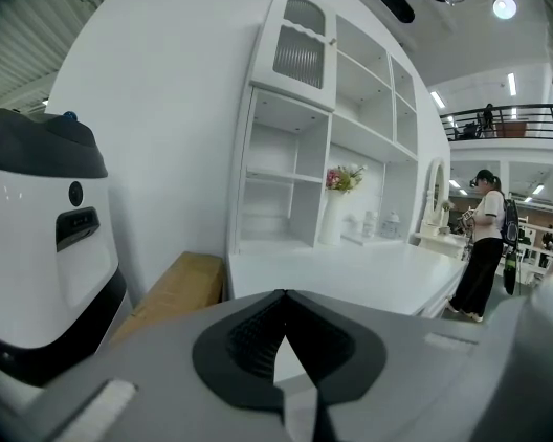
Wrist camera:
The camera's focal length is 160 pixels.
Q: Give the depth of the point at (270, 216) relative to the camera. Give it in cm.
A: 71.1 centimetres or so.
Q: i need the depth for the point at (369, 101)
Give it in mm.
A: Maybe 674 millimetres.
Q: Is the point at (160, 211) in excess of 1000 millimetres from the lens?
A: no
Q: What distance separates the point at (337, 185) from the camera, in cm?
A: It's roughly 58.7 centimetres from the lens.
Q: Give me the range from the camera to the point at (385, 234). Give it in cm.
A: The depth is 81.3 centimetres.
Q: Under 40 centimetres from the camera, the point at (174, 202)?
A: no
